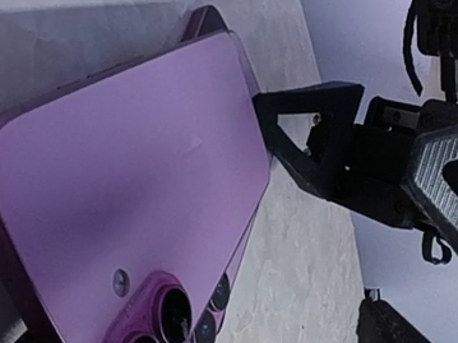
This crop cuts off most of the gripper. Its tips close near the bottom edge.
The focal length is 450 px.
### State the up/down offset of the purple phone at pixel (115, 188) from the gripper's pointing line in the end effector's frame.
0.030 m up

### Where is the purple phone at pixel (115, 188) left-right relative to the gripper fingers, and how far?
0.022 m left

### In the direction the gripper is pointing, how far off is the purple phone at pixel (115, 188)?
~0.014 m

